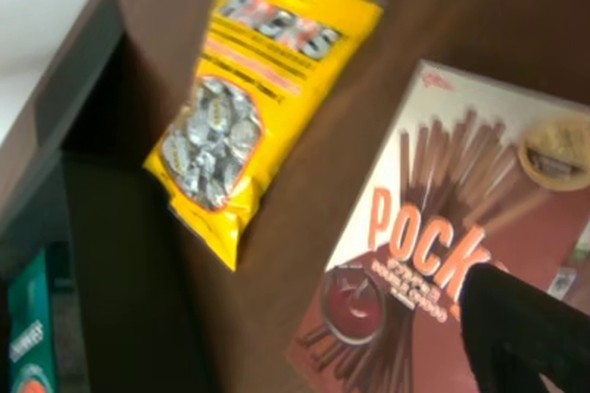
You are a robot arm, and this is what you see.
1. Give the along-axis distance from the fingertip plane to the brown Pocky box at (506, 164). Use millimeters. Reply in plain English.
It's 76 mm.
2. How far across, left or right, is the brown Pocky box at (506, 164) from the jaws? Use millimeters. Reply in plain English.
About 98 mm right, I think.
